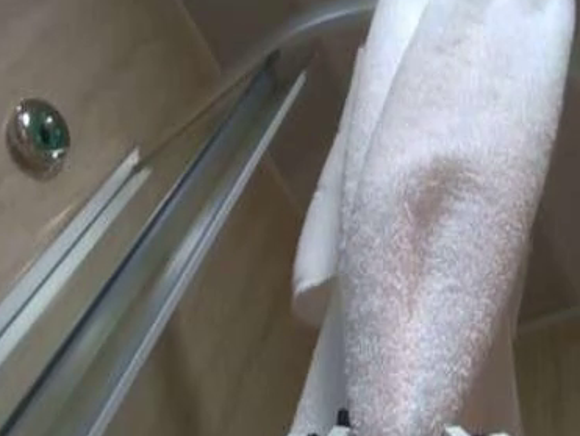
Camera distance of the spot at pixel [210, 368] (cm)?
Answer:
109.0 cm.
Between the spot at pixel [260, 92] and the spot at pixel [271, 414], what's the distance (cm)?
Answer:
That's roughly 62.9 cm.
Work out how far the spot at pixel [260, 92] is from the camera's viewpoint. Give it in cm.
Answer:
Depth: 75.9 cm.
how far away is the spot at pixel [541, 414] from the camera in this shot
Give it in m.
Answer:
I'd say 1.108 m.
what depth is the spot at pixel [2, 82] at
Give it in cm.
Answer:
Around 94.2 cm.
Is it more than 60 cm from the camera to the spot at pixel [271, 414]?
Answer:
yes
